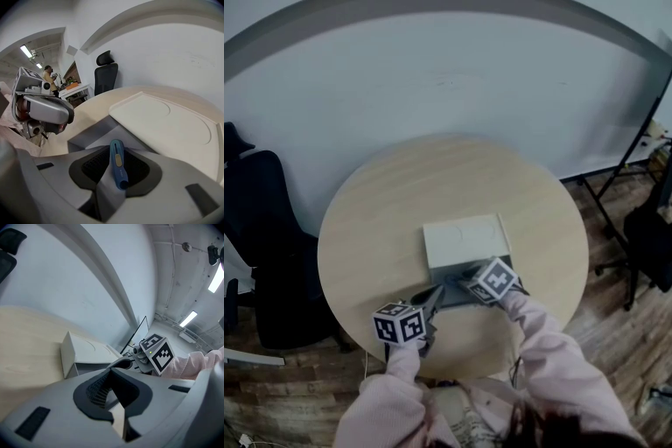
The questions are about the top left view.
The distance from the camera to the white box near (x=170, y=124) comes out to 98 mm.
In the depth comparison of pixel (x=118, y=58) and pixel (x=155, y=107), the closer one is pixel (x=155, y=107).
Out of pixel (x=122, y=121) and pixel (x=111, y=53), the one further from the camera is pixel (x=111, y=53).
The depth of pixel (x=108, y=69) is 792 mm.
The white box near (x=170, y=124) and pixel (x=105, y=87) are 917 mm apart.
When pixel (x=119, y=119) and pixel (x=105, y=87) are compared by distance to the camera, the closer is pixel (x=119, y=119).
